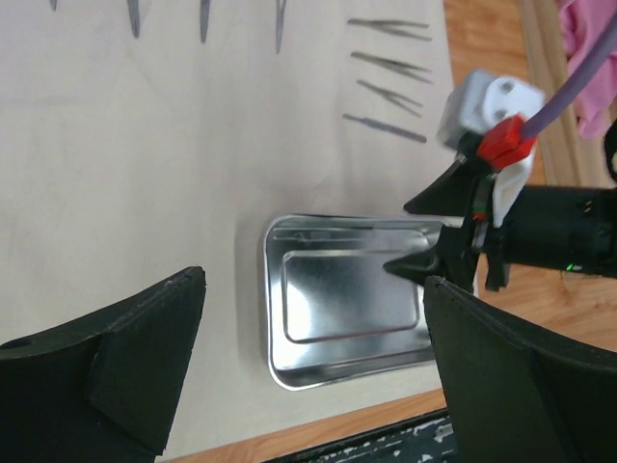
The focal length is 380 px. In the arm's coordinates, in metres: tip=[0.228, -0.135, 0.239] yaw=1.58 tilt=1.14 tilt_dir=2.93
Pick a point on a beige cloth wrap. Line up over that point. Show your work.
Beige cloth wrap: at (126, 174)
Where the gripper would land: (208, 299)
Gap right in the picture ≈ -0.082 m
Gap up in the picture ≈ 0.106 m
Picture right, in the arm's axes = (cos(yaw), sin(yaw)) = (cos(1.58), sin(1.58)) = (-0.009, 1.000)
Picture up, in the arm's axes = (-sin(yaw), cos(yaw)) = (-1.000, -0.009)
Move = gap right * picture right + gap up * picture up = -0.082 * (-0.009, 1.000) + 0.106 * (-1.000, -0.009) = (-0.105, -0.083) m
Target = tip + move = (0.228, -0.135) + (-0.105, -0.083) = (0.123, -0.218) m
Length of the move = sqrt((-0.105)^2 + (-0.083)^2) = 0.134 m
Already lined up (within 0.02 m)? 0.134 >= 0.02, so no
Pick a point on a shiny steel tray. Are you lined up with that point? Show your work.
Shiny steel tray: at (337, 300)
Where the gripper would land: (208, 299)
Gap right in the picture ≈ 0.136 m
Gap up in the picture ≈ 0.005 m
Picture right, in the arm's axes = (cos(yaw), sin(yaw)) = (cos(1.58), sin(1.58)) = (-0.009, 1.000)
Picture up, in the arm's axes = (-sin(yaw), cos(yaw)) = (-1.000, -0.009)
Move = gap right * picture right + gap up * picture up = 0.136 * (-0.009, 1.000) + 0.005 * (-1.000, -0.009) = (-0.006, 0.136) m
Target = tip + move = (0.228, -0.135) + (-0.006, 0.136) = (0.222, 0.001) m
Length of the move = sqrt((-0.006)^2 + 0.136^2) = 0.136 m
Lined up (within 0.02 m)? 0.136 >= 0.02, so no
